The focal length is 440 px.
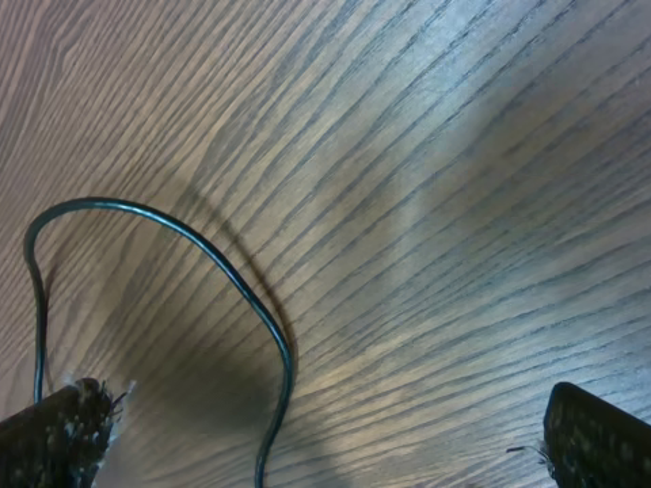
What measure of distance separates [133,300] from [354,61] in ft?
0.593

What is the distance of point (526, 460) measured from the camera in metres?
0.189

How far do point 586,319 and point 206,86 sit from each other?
0.179 metres

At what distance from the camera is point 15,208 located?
268mm

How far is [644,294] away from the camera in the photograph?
0.151 m

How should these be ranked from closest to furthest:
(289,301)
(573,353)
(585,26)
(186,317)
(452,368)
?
(585,26) → (573,353) → (452,368) → (289,301) → (186,317)

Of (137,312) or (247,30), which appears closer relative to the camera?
(247,30)

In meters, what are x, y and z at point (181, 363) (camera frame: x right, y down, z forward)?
(-0.083, 0.069, 0.256)

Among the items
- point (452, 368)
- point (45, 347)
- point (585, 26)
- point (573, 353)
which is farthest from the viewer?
point (45, 347)

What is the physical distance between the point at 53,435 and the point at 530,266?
0.502 feet

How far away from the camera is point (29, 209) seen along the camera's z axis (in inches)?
10.35

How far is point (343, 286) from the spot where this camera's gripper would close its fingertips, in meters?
0.103

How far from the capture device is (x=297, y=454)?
0.243 meters

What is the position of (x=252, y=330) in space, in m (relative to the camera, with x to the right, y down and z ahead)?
(-0.037, 0.044, 0.226)

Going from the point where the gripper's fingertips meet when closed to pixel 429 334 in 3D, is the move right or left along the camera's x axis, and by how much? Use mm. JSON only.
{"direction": "right", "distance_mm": 43}

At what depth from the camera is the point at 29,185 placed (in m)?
0.256

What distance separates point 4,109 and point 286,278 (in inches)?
7.34

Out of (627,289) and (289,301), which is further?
(289,301)

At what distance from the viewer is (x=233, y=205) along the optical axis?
0.205m

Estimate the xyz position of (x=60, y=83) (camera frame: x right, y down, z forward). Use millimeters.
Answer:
(-133, -81, 222)

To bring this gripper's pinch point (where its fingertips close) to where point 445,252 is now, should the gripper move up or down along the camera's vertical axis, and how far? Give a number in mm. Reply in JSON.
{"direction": "up", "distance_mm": 31}

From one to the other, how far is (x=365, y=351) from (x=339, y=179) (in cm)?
8.0

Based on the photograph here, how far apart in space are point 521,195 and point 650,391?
8.8cm

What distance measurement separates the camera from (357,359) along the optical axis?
207 millimetres

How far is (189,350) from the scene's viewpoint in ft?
0.817

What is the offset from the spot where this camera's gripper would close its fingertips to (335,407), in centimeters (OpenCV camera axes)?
(0.4, 4.8, 12.6)

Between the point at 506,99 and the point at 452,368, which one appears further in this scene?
the point at 452,368
